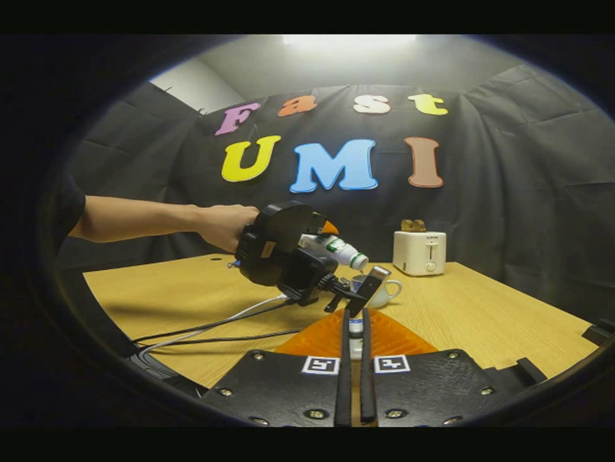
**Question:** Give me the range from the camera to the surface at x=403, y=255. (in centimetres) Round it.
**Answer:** about 57 cm

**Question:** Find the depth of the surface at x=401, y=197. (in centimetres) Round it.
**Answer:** about 72 cm

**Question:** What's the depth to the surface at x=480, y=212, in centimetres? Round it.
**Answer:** about 59 cm

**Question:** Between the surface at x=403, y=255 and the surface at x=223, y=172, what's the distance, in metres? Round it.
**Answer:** about 0.96 m

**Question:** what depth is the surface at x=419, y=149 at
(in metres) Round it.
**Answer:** about 0.70 m

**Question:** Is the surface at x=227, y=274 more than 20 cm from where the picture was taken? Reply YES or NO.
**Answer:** YES

